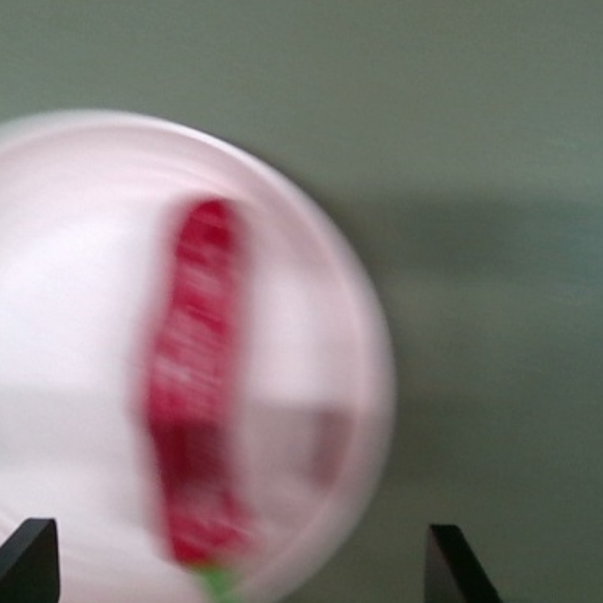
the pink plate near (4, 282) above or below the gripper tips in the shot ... Above.
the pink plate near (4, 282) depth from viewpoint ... 24.4 cm.
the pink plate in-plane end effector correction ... 9.9 cm left, then 7.1 cm up.
